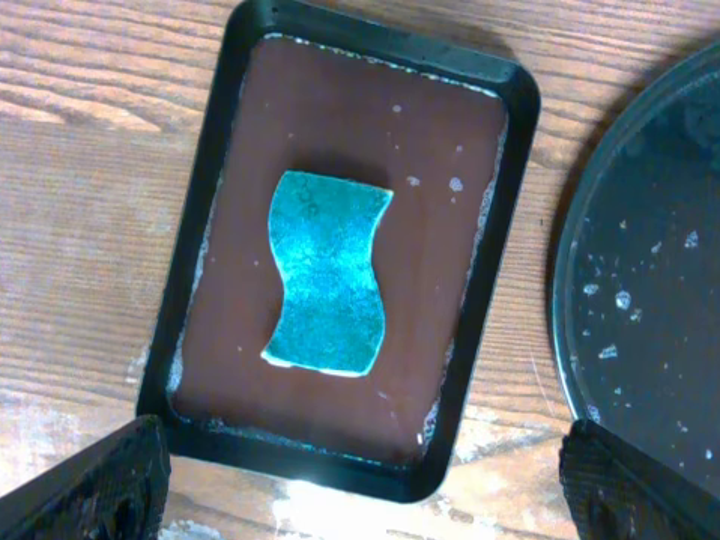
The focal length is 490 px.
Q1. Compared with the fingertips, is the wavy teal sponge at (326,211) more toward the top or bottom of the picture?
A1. Top

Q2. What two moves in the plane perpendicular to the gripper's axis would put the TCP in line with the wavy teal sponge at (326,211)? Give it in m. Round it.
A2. Left by 0.02 m, down by 0.02 m

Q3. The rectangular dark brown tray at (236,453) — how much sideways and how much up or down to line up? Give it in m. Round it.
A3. Left by 0.08 m, down by 0.16 m

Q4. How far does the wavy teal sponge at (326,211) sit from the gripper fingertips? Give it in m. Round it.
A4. 0.21 m

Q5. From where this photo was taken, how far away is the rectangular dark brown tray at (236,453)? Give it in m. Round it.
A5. 0.30 m

